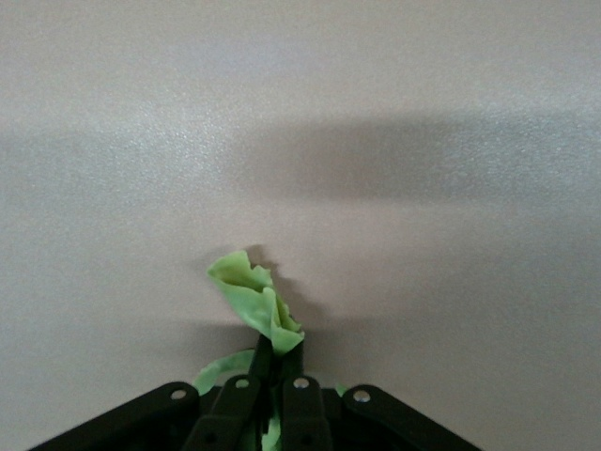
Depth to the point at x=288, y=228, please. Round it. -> 0.15 m or so.
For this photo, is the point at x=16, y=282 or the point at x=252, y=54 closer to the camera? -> That would be the point at x=252, y=54.
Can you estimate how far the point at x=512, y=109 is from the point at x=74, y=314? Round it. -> My estimate is 0.20 m.
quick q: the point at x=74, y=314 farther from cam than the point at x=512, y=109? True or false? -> true
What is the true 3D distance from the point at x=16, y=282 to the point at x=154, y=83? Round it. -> Close to 0.11 m.
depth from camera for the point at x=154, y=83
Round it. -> It's roughly 0.14 m from the lens.
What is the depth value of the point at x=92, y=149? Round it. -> Roughly 0.15 m from the viewpoint.
